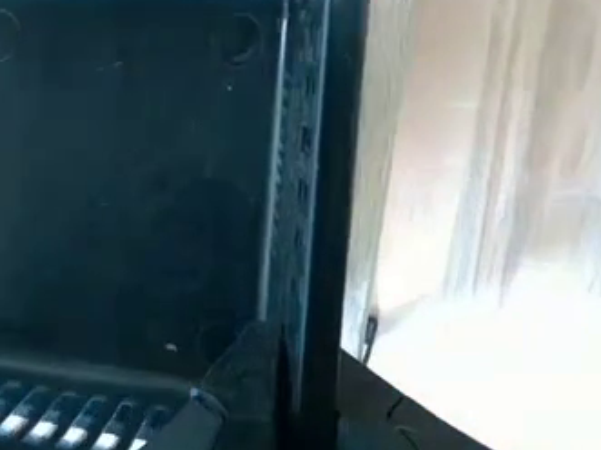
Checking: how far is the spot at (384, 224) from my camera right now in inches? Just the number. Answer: 8.8
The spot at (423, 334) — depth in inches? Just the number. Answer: 8.9
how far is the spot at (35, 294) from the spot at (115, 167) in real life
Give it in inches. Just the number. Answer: 2.2
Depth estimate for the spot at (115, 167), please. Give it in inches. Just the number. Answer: 7.8
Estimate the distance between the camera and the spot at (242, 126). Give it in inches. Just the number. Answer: 7.5
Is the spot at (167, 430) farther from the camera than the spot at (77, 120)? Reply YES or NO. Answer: NO.
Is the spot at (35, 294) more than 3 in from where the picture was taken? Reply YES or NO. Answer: YES.
